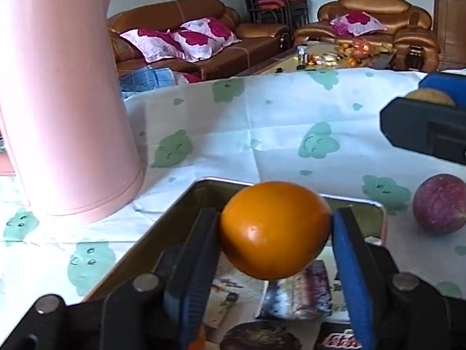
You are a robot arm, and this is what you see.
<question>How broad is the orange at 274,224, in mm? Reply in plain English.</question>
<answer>The orange at 274,224 is approximately 37 millimetres in width.</answer>
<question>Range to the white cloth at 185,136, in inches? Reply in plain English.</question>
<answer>The z-distance from the camera to the white cloth at 185,136 is 16.1 inches.</answer>
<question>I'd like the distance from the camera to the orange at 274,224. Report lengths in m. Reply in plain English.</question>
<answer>From where the picture was taken, the orange at 274,224 is about 0.104 metres away.</answer>
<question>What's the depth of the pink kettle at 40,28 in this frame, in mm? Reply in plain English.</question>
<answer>The pink kettle at 40,28 sits 216 millimetres from the camera.</answer>
